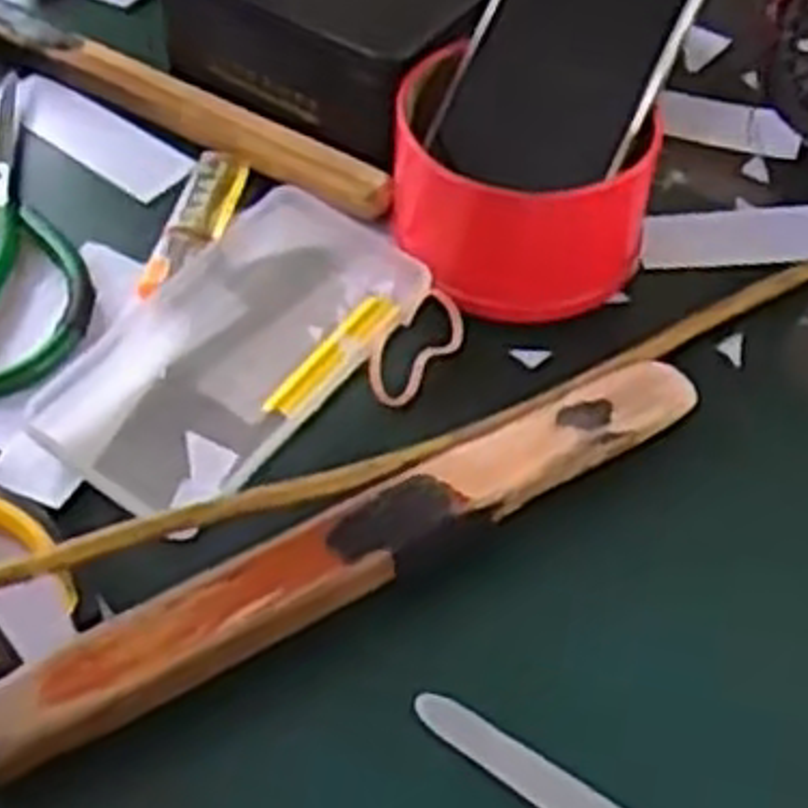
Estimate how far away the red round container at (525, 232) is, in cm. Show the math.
Edge pixels: (464, 40), (466, 313)
Physical size ≈ 10.8 cm
Size in the image = √((466 − 464)² + (313 − 40)²) = 273 px
Focal length ≈ 1370 px
Depth = focal length × physical size ÷ size in the image = 1370 × 10.8 ÷ 273 = 54.2 cm
